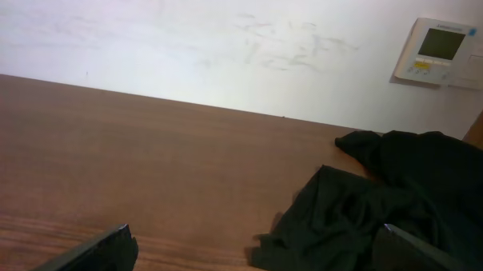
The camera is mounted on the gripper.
**Right or left: which way to slide the gripper toward the black cloth at (441, 198)?**
Right.

**Give the along-axis distance from the fingertip plane to the black cloth at (441, 198). Answer in inches.**
9.7 inches.

